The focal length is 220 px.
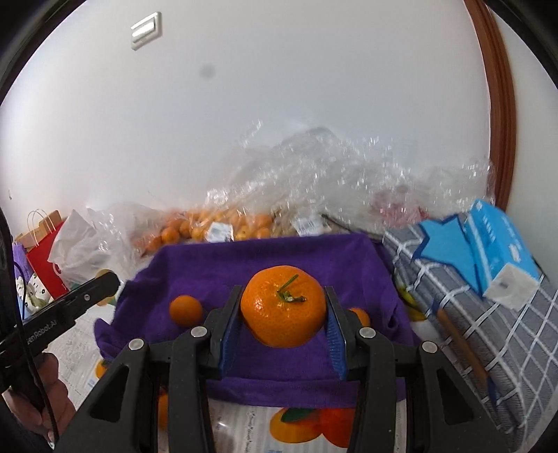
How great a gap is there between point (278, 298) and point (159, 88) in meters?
0.50

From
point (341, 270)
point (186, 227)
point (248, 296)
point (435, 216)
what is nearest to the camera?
point (248, 296)

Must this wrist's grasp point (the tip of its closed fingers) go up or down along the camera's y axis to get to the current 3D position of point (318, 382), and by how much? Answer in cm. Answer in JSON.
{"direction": "down", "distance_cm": 7.3}

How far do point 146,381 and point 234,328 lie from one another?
0.04m

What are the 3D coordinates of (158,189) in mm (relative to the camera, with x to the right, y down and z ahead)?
(-308, -117, 457)

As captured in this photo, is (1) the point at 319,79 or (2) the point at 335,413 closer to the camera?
(2) the point at 335,413

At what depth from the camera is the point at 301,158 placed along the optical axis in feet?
1.24

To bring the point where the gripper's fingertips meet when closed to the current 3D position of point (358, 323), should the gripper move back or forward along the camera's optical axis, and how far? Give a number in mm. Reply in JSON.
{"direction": "back", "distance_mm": 46}

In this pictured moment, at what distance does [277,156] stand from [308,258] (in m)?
0.21

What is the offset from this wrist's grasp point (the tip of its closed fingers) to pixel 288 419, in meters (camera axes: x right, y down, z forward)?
(0.003, 0.119, 0.006)

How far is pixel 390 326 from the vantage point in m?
0.17

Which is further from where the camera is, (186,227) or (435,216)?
(186,227)

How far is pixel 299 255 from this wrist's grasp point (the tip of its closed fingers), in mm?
179

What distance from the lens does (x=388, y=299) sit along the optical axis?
0.18 m

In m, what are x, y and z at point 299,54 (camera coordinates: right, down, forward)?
(0.029, -0.339, 0.290)

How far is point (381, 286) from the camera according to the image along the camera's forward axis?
207 millimetres

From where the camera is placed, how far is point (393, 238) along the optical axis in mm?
242

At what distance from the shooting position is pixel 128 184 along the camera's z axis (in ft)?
1.50

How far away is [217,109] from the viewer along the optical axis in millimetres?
358

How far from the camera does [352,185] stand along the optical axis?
368 millimetres

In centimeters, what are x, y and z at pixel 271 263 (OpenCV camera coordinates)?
(-1.7, 3.8, 31.0)

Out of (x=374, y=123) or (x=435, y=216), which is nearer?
(x=435, y=216)

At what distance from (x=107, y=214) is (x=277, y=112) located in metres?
0.35

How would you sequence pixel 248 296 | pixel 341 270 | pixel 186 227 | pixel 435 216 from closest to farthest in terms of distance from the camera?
pixel 248 296 < pixel 341 270 < pixel 435 216 < pixel 186 227

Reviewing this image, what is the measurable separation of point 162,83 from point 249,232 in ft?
1.28

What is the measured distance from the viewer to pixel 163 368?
6.1 centimetres

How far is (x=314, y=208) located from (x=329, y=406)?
0.29 metres
